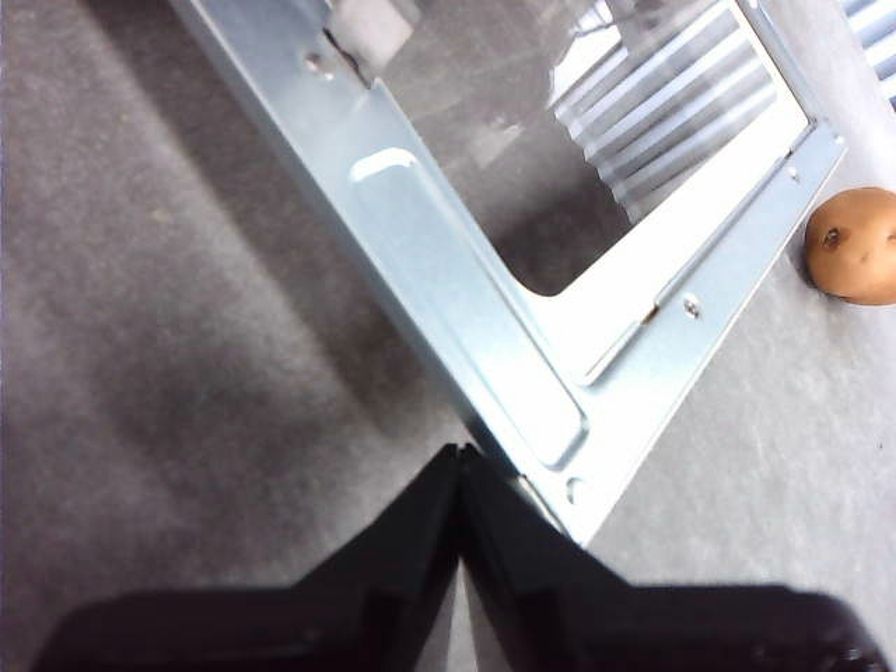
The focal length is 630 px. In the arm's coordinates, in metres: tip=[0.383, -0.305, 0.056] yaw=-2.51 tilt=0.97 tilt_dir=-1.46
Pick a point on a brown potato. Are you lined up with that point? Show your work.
Brown potato: at (850, 231)
Spot straight below the gripper: (367, 517)
Gap right in the picture ≈ 0.254 m
Gap up in the picture ≈ 0.165 m
Picture right, in the arm's axes = (cos(yaw), sin(yaw)) = (cos(-2.51), sin(-2.51)) = (-0.807, -0.590)
Picture up, in the arm's axes = (-sin(yaw), cos(yaw)) = (0.590, -0.807)
Move = gap right × picture right + gap up × picture up = 0.254 × (-0.807, -0.590) + 0.165 × (0.590, -0.807) = (-0.108, -0.283) m
Target = tip + move = (0.383, -0.305) + (-0.108, -0.283) = (0.275, -0.588) m
Length of the move = √((-0.108)² + (-0.283)²) = 0.303 m
Lined up (within 0.02 m)? 0.303 ≥ 0.02, so no
